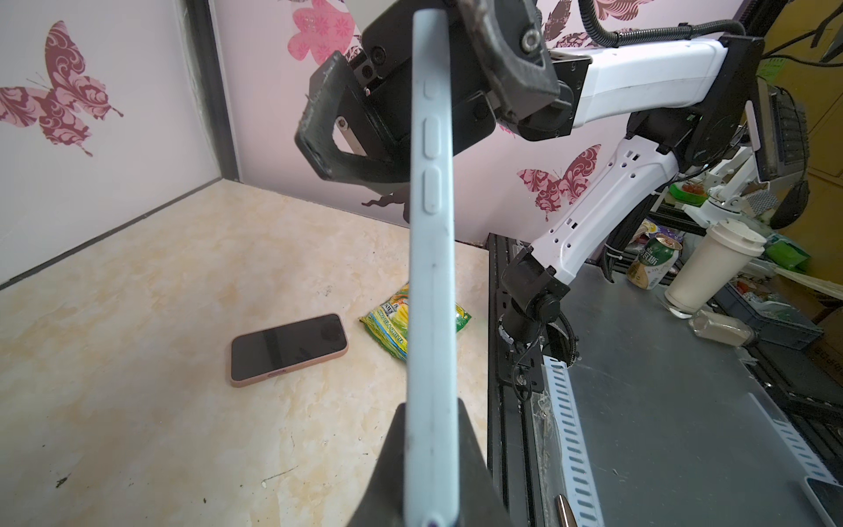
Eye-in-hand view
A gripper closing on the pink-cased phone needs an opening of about 71 mm.
